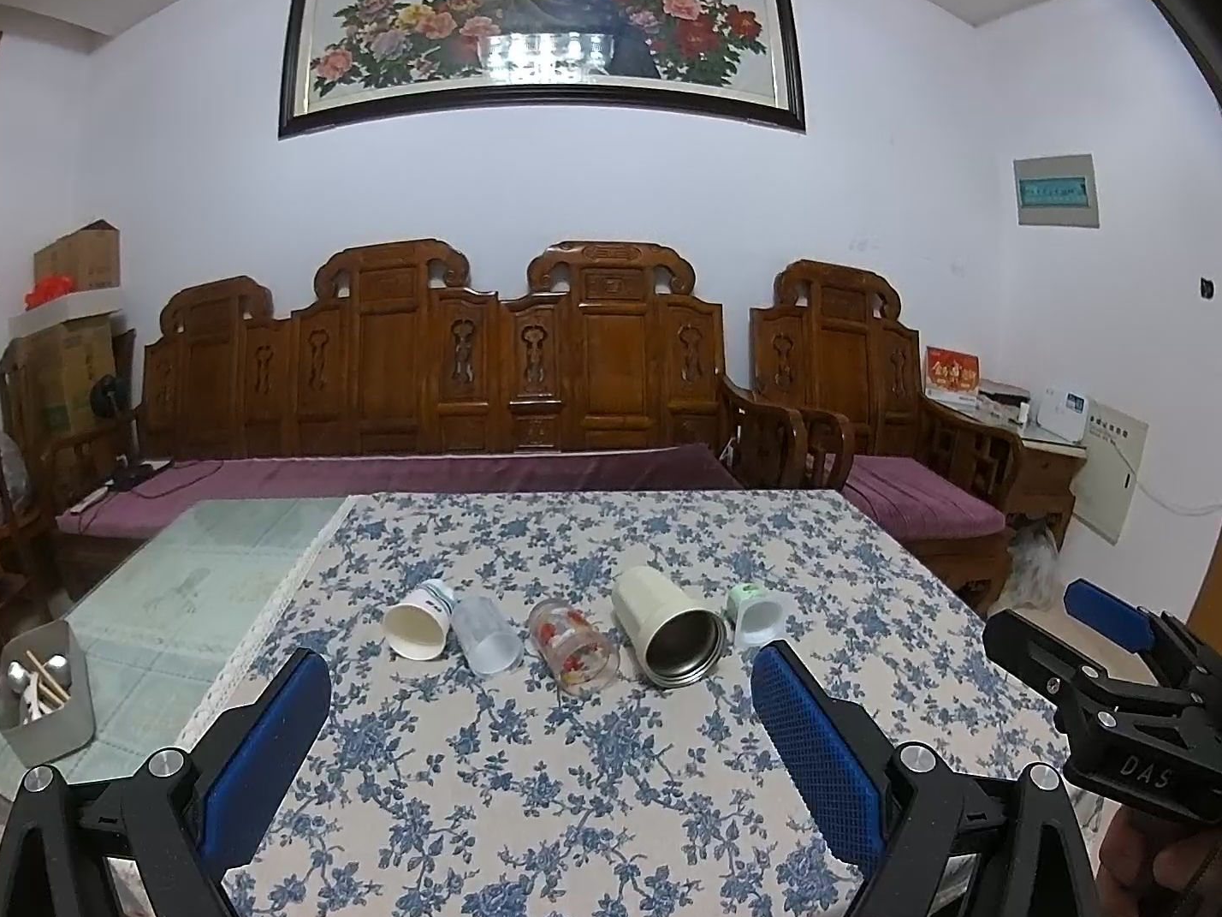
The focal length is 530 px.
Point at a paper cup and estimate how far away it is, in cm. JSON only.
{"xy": [417, 624], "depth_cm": 53.5}
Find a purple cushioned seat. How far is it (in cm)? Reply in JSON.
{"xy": [907, 497], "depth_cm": 115.3}
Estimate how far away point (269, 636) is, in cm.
56.5
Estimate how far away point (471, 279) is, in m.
1.55
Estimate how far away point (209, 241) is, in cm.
148.5
